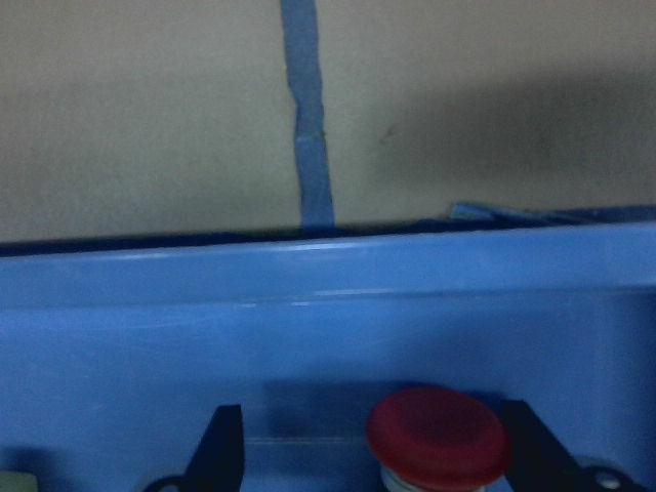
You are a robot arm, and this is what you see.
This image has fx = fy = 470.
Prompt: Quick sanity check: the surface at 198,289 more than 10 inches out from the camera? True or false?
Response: false

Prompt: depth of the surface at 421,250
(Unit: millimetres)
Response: approximately 105 millimetres

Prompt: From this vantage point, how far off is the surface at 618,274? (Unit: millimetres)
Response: approximately 101 millimetres

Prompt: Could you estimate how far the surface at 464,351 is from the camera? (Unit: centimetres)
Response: approximately 13.6 centimetres

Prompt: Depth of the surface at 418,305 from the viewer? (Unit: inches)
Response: approximately 5.3 inches

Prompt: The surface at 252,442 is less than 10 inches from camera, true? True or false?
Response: true

